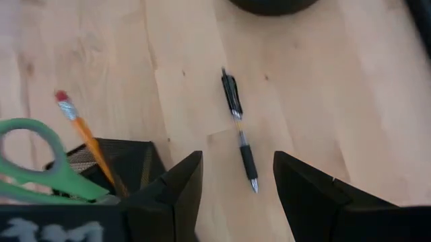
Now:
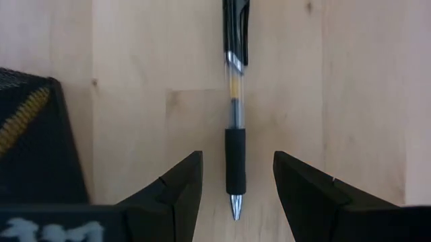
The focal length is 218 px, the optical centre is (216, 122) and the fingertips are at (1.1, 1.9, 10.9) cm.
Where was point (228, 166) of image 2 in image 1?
[245, 165]
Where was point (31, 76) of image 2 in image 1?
[138, 142]
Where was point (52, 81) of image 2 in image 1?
[151, 143]
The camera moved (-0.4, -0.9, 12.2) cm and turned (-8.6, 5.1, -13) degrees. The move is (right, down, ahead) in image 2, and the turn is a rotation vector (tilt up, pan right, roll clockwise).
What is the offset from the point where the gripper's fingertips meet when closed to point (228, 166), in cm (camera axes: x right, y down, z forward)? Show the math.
In image 1: (245, 165)
Lens distortion: small
Without the rotation = (245, 165) rotated by (8.6, -5.1, 13) degrees = (219, 135)
Disparity in y = 135 - 166 = -31 px
Pixels from centre = 135 - 122 = 13 px
Depth = (focal length · move down - pixels from centre · move ahead) / disparity = (218 · (-0.9) - 13 · 12.2) / (-31) = (-196.2 - 158.6) / (-31) = -354.8 / (-31) = 11.4 cm
Right of the camera = (x - centre x) · depth / focal length = (228 - 216) · 11.4 / 218 = 0.6 cm
Down from the camera = (y - centre y) · depth / focal length = (166 - 122) · 11.4 / 218 = 2.3 cm
From the fingertips = (right, down, depth) - fingertips = (0.6, 2.3, 11.4) - (1.1, 1.9, 10.9) = (-0.5, 0.4, 0.5) cm
If I closed now, would that point be between the fingertips? yes
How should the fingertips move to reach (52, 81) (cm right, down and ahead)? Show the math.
In image 1: (151, 143)
Lens distortion: small
Without the rotation = (151, 143) rotated by (8.6, -5.1, 13) degrees = (130, 93)
Disparity in x = 130 - 52 = 78 px
Pixels from centre = 130 - 216 = -86 px
Depth = (focal length · move right - pixels from centre · move ahead) / disparity = (218 · (-0.4) - (-86) · 12.2) / 78 = (-87.2 - (-1049.2)) / 78 = 962 / 78 = 12.3 cm
Right of the camera = (x - centre x) · depth / focal length = (52 - 216) · 12.3 / 218 = -9.3 cm
Down from the camera = (y - centre y) · depth / focal length = (81 - 122) · 12.3 / 218 = -2.3 cm
From the fingertips = (right, down, depth) - fingertips = (-9.3, -2.3, 12.3) - (1.1, 1.9, 10.9) = (-10.4, -4.2, 1.4) cm
If I closed now, would that point be between the fingertips? no
